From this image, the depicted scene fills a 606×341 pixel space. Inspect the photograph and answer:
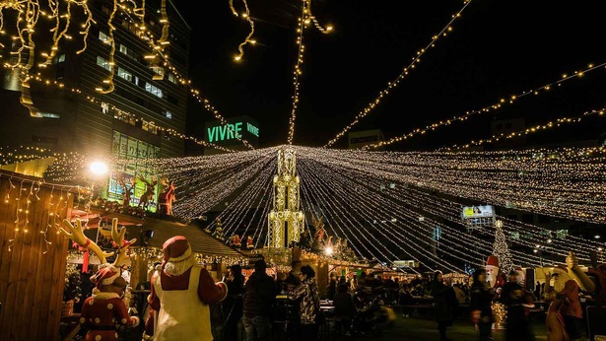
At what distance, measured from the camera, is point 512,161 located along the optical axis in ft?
45.7

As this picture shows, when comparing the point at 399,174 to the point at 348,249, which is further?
the point at 348,249

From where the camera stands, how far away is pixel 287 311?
32.7 ft

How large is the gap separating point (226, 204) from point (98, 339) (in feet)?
173

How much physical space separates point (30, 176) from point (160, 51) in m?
2.78

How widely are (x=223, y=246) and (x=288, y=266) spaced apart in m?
4.53

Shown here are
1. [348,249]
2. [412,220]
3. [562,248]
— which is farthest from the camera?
[412,220]

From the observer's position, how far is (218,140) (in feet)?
216

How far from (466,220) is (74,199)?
181 feet

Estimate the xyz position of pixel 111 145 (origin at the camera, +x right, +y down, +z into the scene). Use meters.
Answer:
(-16.74, -2.20, 42.38)

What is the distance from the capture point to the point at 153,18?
161 ft

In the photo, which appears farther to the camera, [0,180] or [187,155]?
[187,155]

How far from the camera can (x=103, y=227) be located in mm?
11797

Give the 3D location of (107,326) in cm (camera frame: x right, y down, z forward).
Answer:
(-215, 172, 534)

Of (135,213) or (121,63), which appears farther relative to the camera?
(121,63)

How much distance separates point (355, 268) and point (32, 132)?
81.5 feet

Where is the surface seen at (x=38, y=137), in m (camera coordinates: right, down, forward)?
(-19.11, -2.39, 35.03)

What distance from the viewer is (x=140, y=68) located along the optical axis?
47.9 m

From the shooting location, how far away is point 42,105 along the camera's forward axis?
118 ft

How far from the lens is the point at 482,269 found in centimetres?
821

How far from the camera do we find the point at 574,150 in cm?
1340

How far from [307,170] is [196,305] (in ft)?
85.1

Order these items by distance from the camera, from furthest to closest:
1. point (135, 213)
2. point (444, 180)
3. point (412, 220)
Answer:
point (412, 220) → point (444, 180) → point (135, 213)
